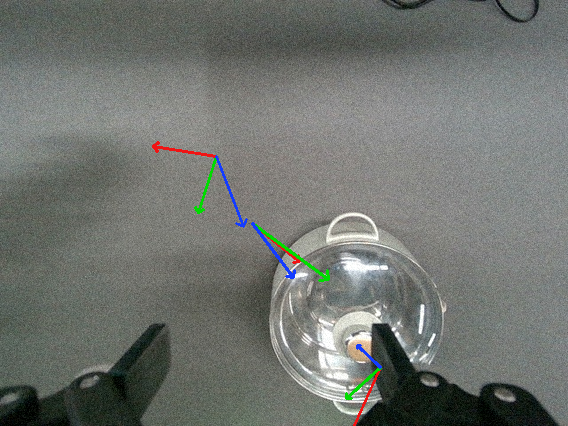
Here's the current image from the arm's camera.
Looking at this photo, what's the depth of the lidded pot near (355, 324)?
430 mm
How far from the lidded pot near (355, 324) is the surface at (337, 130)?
304 mm
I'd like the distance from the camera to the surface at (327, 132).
559 mm
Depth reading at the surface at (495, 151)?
557 mm
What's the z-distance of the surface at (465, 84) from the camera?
542 mm
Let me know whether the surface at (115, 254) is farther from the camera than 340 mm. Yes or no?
yes
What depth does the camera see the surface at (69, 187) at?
585 mm
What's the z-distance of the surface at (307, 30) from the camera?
536 mm
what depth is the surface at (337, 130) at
558 mm
